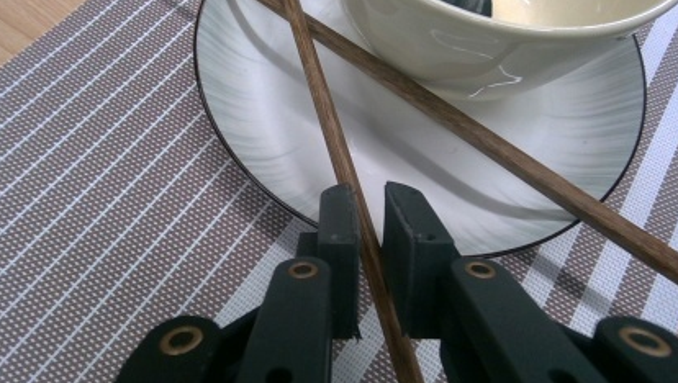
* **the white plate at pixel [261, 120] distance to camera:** 5.8 inches
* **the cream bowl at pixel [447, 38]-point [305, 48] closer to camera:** the cream bowl at pixel [447, 38]
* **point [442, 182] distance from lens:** 5.8 inches
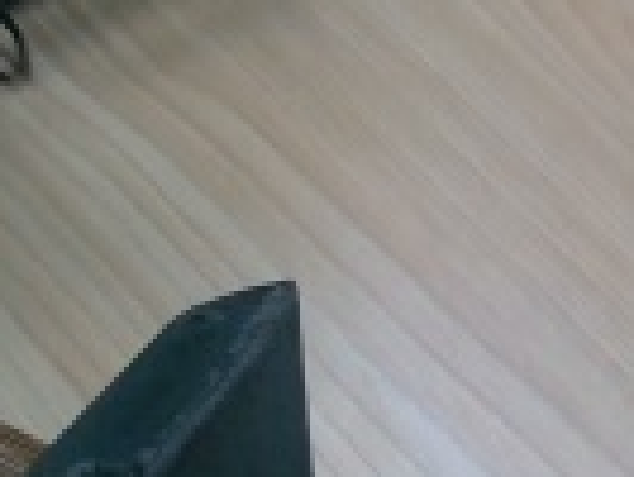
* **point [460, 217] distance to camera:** 10.2 inches
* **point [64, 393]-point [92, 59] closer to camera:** point [64, 393]
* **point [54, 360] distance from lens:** 10.0 inches
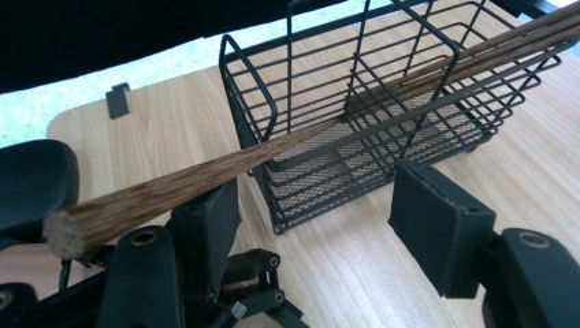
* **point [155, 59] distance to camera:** 53.0 inches
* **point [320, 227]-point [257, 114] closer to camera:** point [320, 227]
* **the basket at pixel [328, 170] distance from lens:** 11.0 inches
